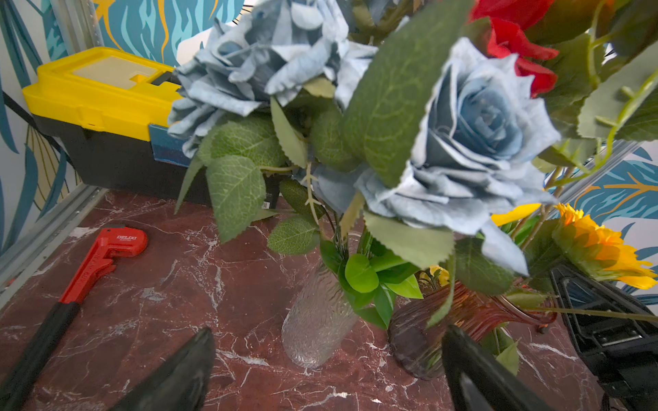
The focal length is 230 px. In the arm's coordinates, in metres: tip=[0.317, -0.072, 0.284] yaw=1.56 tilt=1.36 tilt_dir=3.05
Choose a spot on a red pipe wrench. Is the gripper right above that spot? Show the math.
Red pipe wrench: pixel (100, 260)
Where the gripper would land: (328, 334)
Error right in the picture ≈ -0.238 m
Error up in the picture ≈ 0.156 m
Picture right, in the arm's axes = (cos(yaw), sin(yaw)) = (cos(1.56), sin(1.56)) = (0.011, 1.000)
Picture up, in the arm's axes = (-sin(yaw), cos(yaw)) = (-1.000, 0.011)
Move = error right × picture right + error up × picture up = -0.238 × (0.011, 1.000) + 0.156 × (-1.000, 0.011) = (-0.159, -0.236) m
Target = tip + move = (0.317, -0.072) + (-0.159, -0.236) = (0.158, -0.308) m
Length of the move = √((-0.159)² + (-0.236)²) = 0.285 m
Lined up (within 0.02 m)? 0.285 ≥ 0.02, so no
